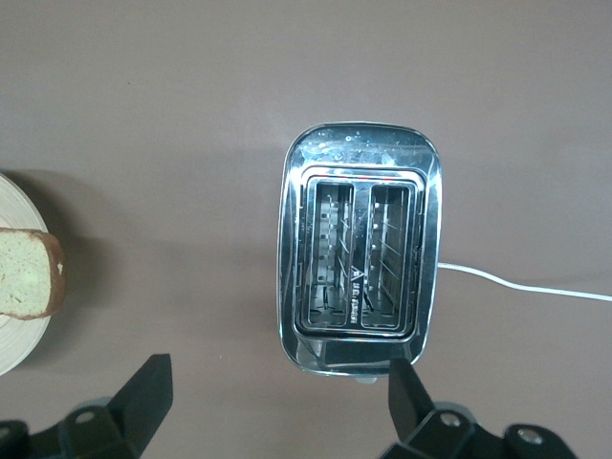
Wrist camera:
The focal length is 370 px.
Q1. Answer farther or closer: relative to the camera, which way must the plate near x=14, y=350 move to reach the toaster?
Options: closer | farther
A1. closer

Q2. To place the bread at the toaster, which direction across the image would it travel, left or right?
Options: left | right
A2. right

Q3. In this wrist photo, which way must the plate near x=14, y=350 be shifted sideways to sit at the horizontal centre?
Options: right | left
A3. right

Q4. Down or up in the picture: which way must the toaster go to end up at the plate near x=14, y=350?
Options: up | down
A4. down

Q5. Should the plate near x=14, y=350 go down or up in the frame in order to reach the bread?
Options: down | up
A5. up

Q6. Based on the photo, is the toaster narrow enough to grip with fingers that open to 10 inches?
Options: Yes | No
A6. Yes

